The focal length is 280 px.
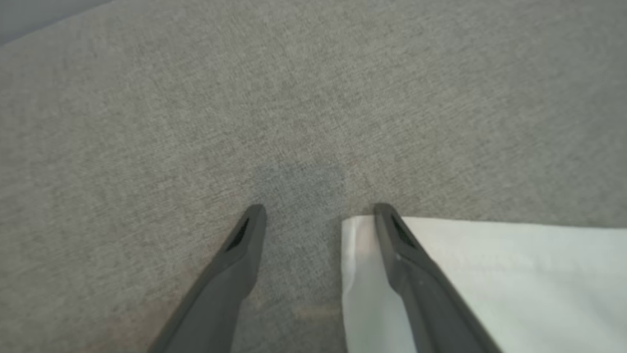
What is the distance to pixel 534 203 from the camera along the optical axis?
10.1 centimetres

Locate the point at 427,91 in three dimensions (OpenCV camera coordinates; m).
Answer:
(0.046, -0.034, 0.109)

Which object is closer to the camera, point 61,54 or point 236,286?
point 236,286

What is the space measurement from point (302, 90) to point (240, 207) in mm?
51

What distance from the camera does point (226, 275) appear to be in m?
0.075

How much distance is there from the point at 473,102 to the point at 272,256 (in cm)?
9.8

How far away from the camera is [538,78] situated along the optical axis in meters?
0.113

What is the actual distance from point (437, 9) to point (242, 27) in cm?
8.7

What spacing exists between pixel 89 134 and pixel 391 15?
12.9 centimetres

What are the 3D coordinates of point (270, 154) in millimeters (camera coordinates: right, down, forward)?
(-16, -8, 103)

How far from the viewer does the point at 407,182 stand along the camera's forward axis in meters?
0.102

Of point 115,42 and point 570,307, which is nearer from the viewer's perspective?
point 570,307

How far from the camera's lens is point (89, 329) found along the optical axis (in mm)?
89

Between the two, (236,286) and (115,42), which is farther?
(115,42)

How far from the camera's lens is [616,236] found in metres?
0.097

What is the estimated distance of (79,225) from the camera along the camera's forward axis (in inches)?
3.71

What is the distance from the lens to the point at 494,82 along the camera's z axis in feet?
0.364

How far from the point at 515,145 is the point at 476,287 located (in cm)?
5.8

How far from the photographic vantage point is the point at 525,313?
0.284ft

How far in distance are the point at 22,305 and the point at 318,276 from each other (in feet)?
0.317

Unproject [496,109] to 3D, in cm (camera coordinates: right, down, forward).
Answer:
(7.4, -2.7, 10.8)
